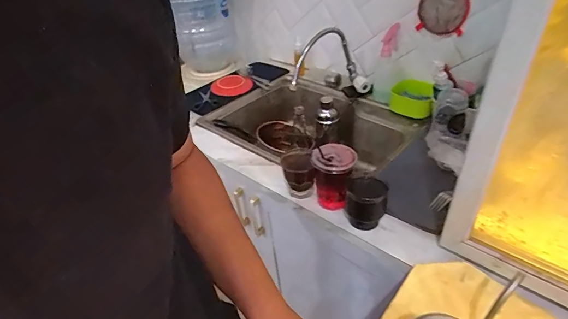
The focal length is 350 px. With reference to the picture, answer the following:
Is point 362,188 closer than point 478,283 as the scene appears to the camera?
No

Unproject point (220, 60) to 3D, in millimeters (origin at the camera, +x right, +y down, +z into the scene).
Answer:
(-251, -394, 1382)

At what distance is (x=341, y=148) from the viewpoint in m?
0.68

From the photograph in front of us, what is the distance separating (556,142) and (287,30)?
920 mm

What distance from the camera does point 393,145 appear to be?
905 mm

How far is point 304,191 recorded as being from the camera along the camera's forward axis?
75.0 cm

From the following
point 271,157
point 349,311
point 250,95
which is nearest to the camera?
point 349,311

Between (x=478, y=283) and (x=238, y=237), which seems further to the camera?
(x=478, y=283)

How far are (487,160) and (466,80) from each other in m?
0.55

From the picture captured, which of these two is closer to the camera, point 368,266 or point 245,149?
point 368,266

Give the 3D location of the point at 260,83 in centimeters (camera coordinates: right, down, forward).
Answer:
(-8.0, -26.0, 119.2)

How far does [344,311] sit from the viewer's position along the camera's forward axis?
0.80 meters

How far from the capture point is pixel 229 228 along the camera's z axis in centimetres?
39.1

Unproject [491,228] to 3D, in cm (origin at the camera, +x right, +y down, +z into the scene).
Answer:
(32.3, 10.8, 54.1)

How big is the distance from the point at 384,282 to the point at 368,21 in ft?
2.39

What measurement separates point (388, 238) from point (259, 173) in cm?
32.8

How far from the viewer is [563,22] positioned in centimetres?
45.8

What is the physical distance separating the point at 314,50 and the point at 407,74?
35.0cm

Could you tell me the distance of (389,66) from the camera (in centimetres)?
104.1

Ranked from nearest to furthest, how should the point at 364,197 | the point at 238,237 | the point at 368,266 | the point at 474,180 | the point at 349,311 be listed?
the point at 238,237 → the point at 474,180 → the point at 364,197 → the point at 368,266 → the point at 349,311

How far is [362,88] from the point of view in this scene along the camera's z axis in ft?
3.49

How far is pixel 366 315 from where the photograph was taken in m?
0.76

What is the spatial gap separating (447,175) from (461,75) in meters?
0.37
